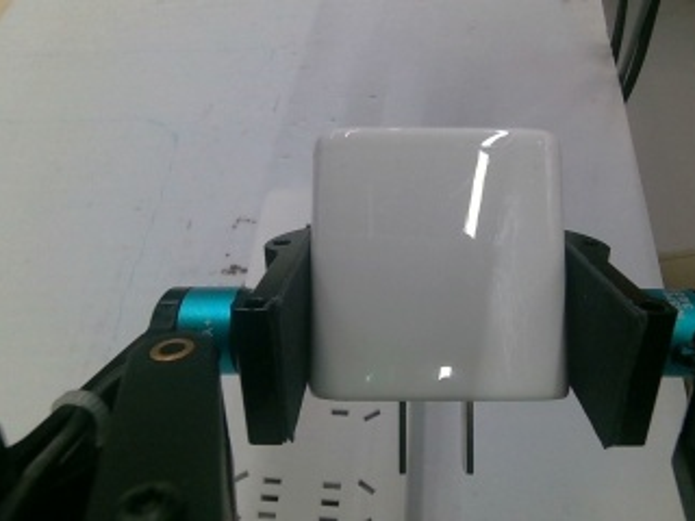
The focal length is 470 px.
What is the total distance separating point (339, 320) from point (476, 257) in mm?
29

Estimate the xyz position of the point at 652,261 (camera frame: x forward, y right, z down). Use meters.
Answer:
(0.245, 0.168, 0.001)

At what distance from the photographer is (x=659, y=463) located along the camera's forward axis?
201 millimetres

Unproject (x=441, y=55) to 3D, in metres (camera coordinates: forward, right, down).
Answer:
(0.338, 0.069, -0.149)

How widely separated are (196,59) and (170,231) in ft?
0.51

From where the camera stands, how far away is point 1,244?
12.37 inches

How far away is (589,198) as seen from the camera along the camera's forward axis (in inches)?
10.55

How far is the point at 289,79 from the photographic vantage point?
34.8cm

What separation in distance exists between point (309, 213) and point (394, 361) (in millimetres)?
173

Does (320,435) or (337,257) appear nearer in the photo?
(337,257)

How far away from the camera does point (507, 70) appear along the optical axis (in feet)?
1.06

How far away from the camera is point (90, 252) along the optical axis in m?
0.30

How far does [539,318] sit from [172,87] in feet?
1.14

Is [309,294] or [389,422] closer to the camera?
[309,294]

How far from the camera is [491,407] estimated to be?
0.22m

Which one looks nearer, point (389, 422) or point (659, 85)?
point (389, 422)

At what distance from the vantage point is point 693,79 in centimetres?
106.4

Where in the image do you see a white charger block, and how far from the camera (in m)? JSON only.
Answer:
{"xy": [435, 270], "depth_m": 0.091}
